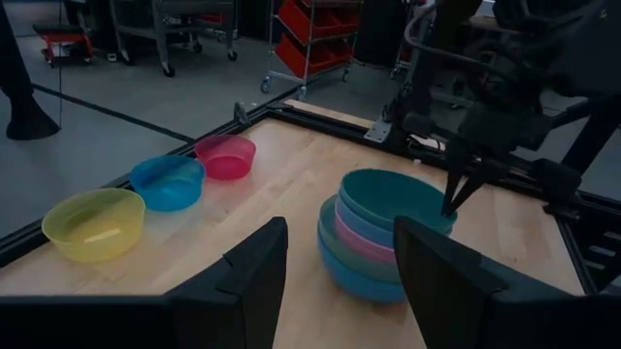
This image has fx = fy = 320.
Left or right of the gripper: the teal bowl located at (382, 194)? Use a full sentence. From the hand's current position, the teal bowl located at (382, 194) is to the right.
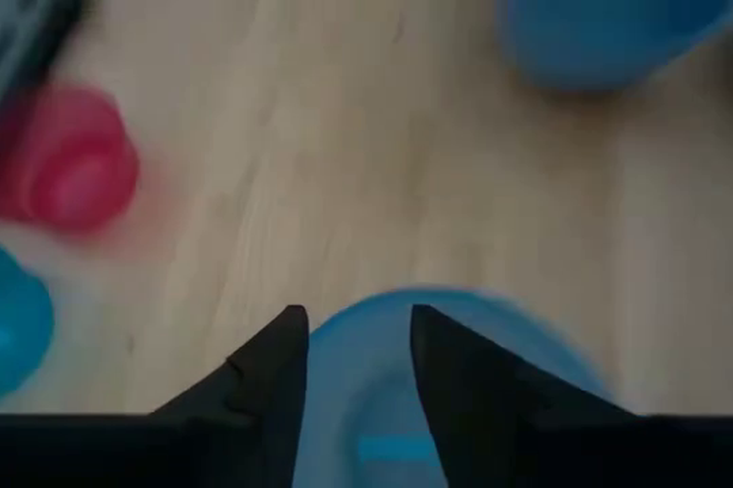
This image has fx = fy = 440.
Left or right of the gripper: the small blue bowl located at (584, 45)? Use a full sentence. From the hand's current position, the small blue bowl located at (584, 45) is to the right.
